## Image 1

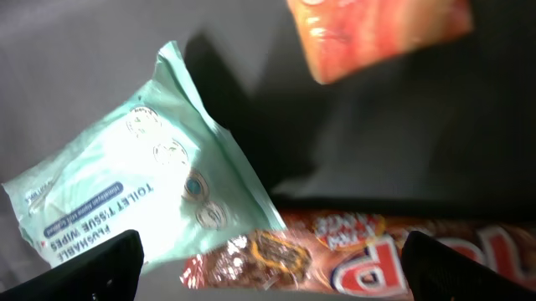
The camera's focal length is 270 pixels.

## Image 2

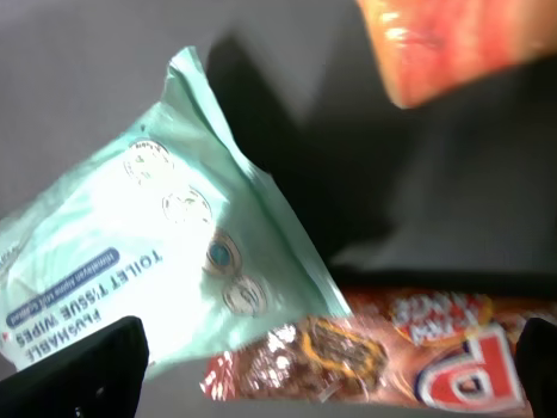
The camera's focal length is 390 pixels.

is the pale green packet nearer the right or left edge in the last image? Left.
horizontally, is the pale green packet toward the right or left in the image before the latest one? Left.
